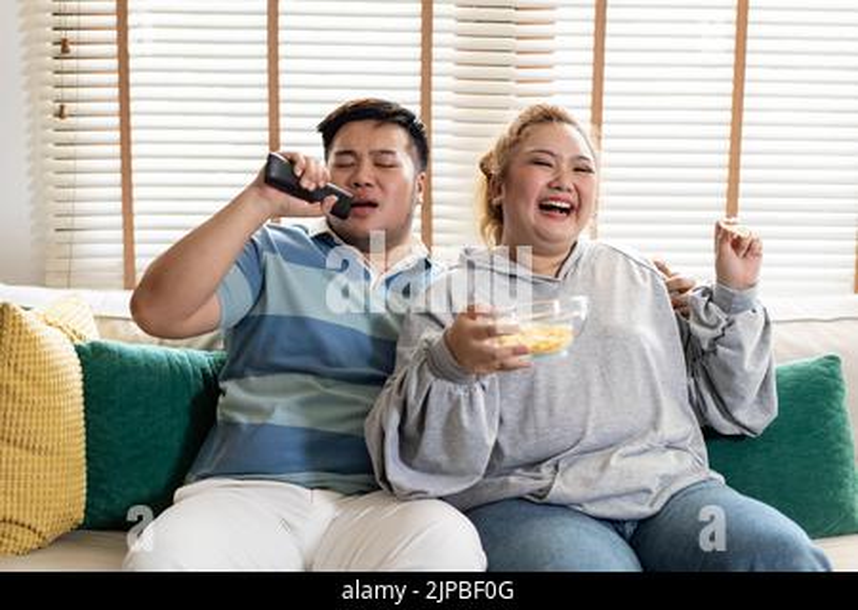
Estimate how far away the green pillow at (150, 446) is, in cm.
169.1
